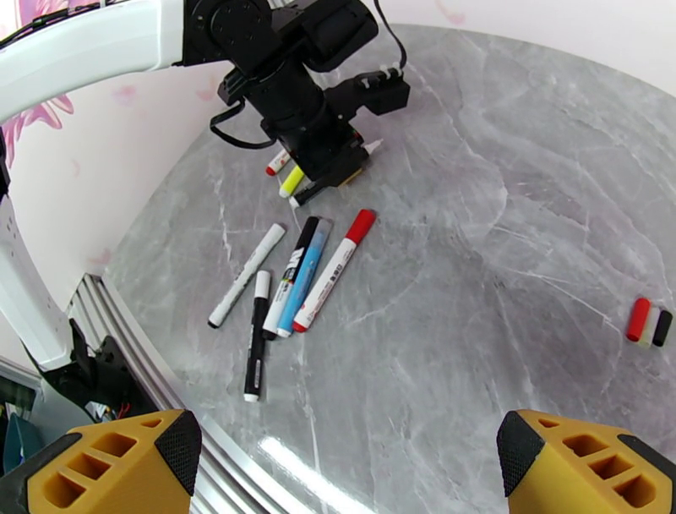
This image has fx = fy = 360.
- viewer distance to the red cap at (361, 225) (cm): 37.5
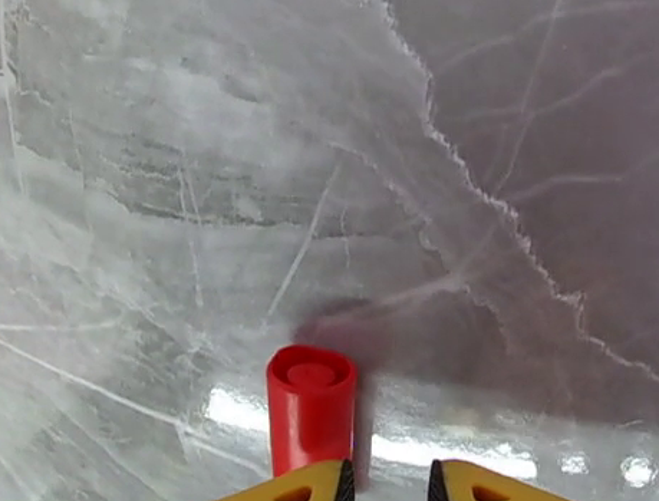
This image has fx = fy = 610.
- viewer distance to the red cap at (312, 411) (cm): 10.4
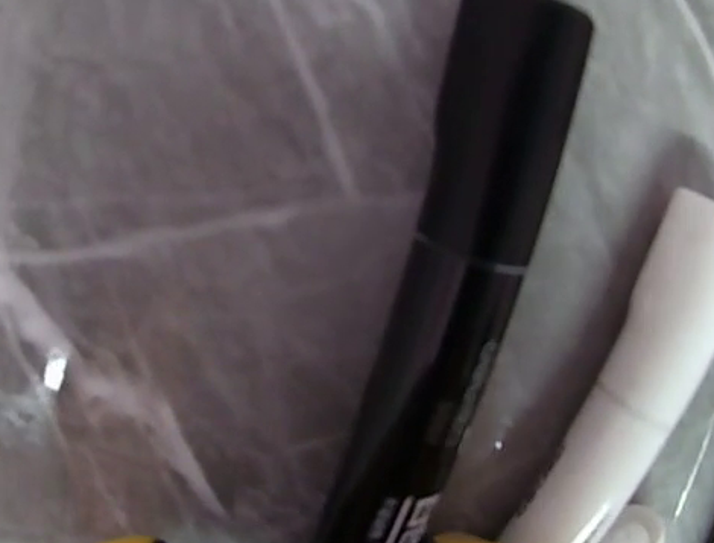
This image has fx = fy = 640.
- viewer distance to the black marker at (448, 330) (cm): 7.4
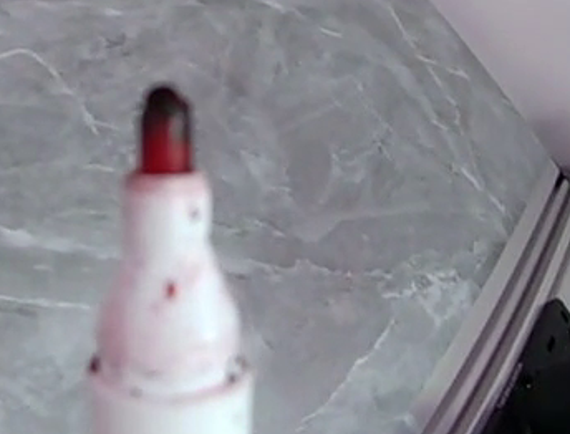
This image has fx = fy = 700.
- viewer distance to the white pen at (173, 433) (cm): 5.7
